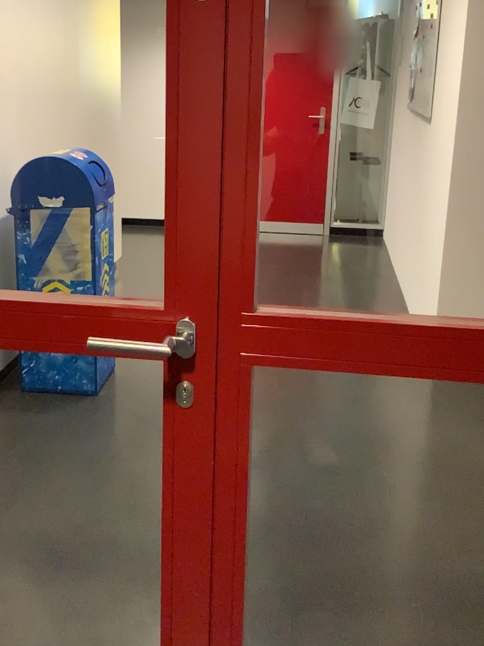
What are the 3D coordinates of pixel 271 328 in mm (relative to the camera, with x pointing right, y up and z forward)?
(48, -8, 1347)

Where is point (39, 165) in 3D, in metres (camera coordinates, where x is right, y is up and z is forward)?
(-0.88, 0.69, 3.46)

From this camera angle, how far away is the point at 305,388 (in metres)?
3.77

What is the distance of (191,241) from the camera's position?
1304 mm

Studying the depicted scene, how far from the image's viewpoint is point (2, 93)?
352 cm

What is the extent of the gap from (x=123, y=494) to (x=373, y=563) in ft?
2.93

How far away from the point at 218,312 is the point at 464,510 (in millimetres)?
1873

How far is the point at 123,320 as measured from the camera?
136 cm

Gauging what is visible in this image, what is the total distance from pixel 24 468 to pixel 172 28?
2225 millimetres

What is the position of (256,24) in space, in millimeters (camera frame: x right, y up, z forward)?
(22, 446, 1188)

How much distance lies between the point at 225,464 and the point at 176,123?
23.3 inches

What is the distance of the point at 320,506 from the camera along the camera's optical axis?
114 inches

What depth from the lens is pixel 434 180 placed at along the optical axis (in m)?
4.04

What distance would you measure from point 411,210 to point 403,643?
2.67m

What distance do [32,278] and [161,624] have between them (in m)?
2.32

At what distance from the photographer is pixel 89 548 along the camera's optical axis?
259 cm

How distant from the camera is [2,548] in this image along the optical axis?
2.56 metres

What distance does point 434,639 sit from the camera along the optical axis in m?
2.27

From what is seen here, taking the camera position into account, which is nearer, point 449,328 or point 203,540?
point 449,328

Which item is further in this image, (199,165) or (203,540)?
(203,540)
